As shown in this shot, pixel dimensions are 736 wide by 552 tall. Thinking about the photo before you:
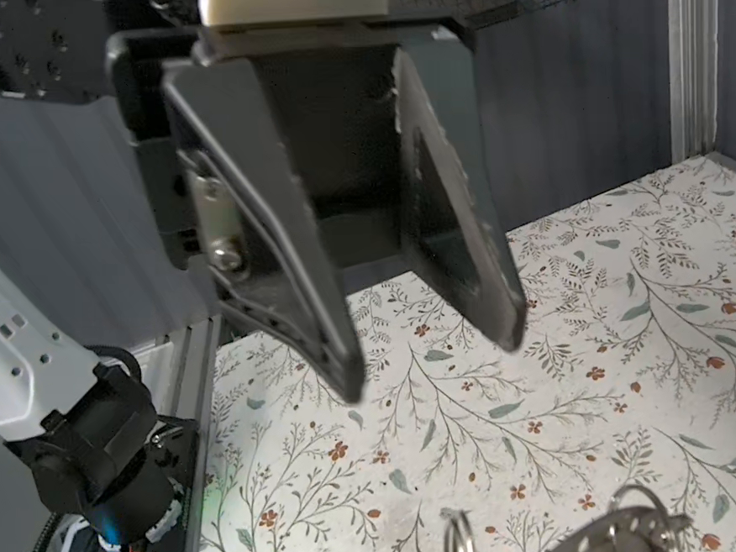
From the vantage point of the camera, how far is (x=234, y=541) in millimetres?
503

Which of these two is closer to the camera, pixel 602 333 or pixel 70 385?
pixel 70 385

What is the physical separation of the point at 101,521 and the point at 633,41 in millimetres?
791

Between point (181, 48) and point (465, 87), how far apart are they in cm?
7.6

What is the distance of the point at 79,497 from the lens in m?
0.473

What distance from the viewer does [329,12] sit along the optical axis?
0.169m

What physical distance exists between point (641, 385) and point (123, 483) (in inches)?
17.38

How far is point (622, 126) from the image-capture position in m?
0.785

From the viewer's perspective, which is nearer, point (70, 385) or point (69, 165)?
point (70, 385)

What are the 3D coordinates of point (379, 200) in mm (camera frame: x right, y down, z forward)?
(5, -23, 185)

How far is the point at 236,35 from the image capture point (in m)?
0.162

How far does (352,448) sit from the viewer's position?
0.537 m

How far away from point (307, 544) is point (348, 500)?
44 mm

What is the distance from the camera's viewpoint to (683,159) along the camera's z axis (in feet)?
2.657

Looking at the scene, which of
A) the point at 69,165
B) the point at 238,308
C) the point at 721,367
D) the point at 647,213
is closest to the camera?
the point at 238,308

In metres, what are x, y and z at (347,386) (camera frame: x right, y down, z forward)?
(-0.003, 0.020, 0.113)

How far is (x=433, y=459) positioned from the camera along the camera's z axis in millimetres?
492
